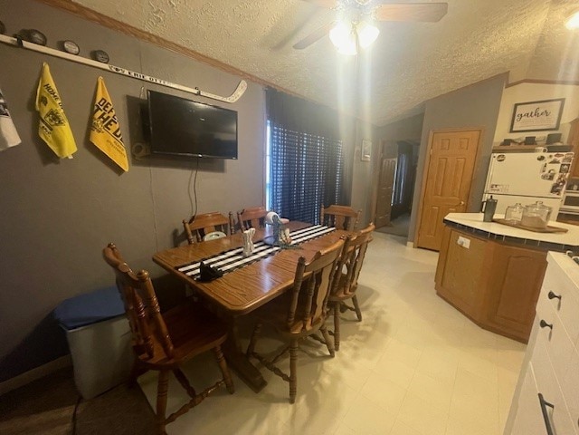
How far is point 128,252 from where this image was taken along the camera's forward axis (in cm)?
191

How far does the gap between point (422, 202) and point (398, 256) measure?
3.68ft

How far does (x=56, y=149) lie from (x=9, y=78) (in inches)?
16.4

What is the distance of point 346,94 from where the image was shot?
338 centimetres

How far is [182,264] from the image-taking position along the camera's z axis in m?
1.50

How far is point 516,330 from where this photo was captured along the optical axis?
1.93 meters

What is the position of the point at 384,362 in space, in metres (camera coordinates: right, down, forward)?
(0.70, 1.07, 1.69)

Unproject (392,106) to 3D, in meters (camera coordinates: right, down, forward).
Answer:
(1.79, -1.93, 4.00)

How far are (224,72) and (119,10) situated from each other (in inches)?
36.5

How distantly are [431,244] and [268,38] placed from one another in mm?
3959

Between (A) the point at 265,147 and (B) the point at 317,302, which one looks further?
(A) the point at 265,147

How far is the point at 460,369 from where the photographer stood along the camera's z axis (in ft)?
5.41

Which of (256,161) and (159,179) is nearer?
(159,179)

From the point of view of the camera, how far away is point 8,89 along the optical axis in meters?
1.33

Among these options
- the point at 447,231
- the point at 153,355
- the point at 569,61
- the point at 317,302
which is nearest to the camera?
the point at 153,355

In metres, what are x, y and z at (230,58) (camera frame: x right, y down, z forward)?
(-0.58, -1.54, 2.23)

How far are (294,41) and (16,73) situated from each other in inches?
77.8

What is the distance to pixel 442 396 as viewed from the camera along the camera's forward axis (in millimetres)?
1444

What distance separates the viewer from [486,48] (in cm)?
265

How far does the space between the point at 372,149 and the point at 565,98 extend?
276cm

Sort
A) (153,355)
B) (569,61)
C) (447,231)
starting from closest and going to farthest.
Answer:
(153,355)
(447,231)
(569,61)

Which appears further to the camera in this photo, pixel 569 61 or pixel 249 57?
pixel 569 61

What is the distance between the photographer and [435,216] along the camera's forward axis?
400cm
